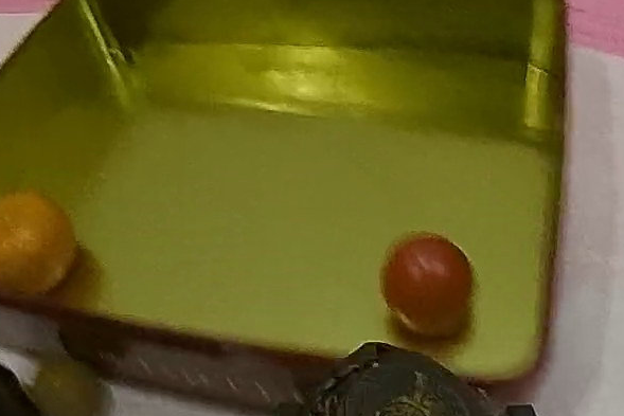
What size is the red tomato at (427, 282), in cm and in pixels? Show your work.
Actual size ~ 3.2 cm
Endpoints: (427, 234), (427, 337)
Size in pixels = 337 - 234 = 103 px
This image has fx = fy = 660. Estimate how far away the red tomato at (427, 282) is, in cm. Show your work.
Distance = focal length * actual size / size in pixels = 660 * 3.2 / 103 = 20.5 cm
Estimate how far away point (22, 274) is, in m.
0.212
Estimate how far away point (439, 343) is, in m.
0.213
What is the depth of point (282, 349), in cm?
15.9
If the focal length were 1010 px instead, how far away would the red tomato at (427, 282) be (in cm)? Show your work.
Distance = focal length * actual size / size in pixels = 1010 * 3.2 / 103 = 31.4 cm
